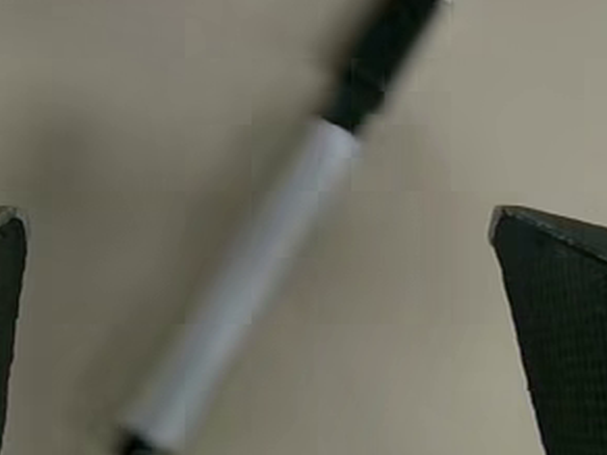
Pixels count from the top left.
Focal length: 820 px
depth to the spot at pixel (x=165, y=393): 13.5 cm
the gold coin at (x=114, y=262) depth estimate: gold coin not found
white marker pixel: (x=258, y=264)
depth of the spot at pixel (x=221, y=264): 15.2 cm
